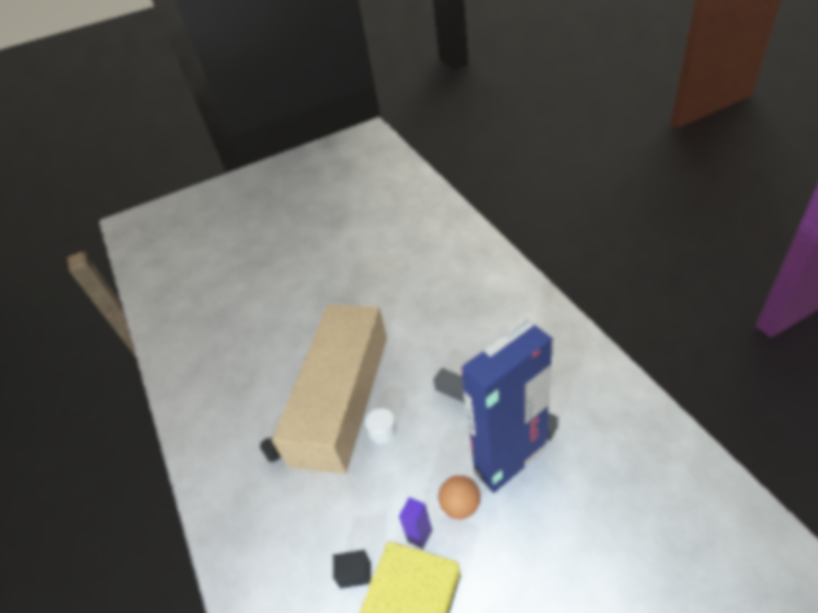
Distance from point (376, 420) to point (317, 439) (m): 0.076
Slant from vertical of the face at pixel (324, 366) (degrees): 90
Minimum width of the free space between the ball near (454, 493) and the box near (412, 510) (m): 0.016
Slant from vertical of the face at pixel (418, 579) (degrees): 90
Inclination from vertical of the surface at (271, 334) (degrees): 90
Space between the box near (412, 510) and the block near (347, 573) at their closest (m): 0.039
